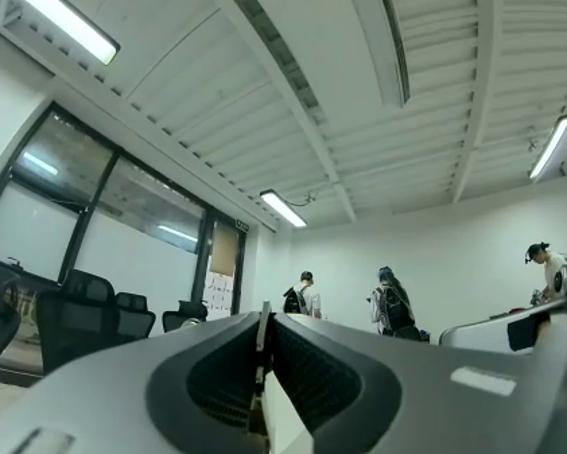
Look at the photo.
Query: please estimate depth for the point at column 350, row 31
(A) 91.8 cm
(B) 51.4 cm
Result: (A)
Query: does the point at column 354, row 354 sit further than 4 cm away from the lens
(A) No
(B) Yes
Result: (B)
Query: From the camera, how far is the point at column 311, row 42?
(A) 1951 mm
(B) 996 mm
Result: (B)
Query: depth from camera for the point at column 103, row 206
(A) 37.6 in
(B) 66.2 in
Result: (B)
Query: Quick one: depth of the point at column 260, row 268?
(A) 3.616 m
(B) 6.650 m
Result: (A)
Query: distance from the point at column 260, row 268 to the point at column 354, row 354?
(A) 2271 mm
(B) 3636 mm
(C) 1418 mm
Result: (B)
